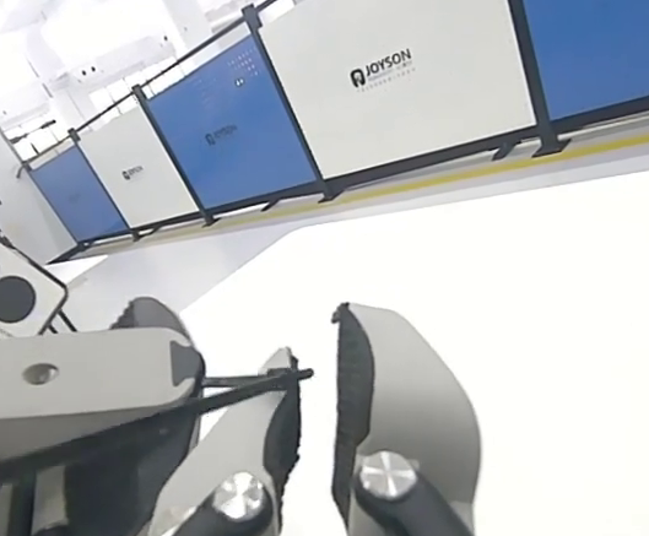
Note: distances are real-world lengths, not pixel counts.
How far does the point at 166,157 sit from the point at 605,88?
114.65 inches

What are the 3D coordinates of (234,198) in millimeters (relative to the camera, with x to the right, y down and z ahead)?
(-596, -458, 4030)

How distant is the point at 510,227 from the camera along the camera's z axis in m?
0.496

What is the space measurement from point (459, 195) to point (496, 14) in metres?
0.711

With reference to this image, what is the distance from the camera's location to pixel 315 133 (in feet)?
10.940

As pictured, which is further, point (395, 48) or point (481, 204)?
point (395, 48)

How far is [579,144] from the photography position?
2.380 meters

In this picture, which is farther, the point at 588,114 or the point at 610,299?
the point at 588,114

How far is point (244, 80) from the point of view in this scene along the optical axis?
134.49 inches

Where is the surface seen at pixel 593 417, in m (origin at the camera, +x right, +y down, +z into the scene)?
(0.139, 0.077, 0.272)

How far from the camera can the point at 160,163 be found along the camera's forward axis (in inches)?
167.69

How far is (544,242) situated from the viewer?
1.469 feet

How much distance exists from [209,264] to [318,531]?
9.833ft

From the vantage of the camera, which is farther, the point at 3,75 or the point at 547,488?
the point at 3,75

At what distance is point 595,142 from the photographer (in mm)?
2315

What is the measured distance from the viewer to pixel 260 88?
3391 mm

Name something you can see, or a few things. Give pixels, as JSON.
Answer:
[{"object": "zip tie", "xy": [254, 378]}]

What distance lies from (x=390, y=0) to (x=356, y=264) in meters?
2.396
